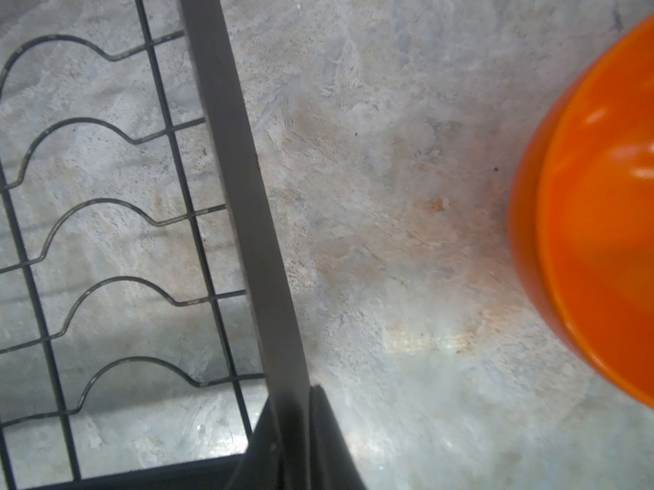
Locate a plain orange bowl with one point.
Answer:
(626,237)

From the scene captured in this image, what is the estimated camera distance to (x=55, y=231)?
0.137 m

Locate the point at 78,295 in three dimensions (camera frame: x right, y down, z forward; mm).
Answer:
(-139, 27, 139)

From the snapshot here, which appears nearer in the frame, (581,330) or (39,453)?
(581,330)

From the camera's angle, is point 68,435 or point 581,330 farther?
point 68,435

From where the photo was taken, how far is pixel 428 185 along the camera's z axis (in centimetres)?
13.9

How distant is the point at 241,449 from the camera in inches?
5.67

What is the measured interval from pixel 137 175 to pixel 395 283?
0.471ft

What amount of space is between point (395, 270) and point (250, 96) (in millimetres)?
110

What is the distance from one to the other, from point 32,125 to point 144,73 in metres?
0.070

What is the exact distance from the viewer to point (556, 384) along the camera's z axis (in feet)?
0.470

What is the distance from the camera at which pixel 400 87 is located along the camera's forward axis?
0.450 feet

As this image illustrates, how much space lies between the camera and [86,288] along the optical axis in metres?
0.139

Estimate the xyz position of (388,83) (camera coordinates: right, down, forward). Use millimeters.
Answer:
(29, -73, 137)

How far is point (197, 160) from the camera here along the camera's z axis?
0.448 ft

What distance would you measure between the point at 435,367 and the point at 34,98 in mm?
251

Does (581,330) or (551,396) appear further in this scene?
(551,396)

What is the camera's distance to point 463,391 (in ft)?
0.471
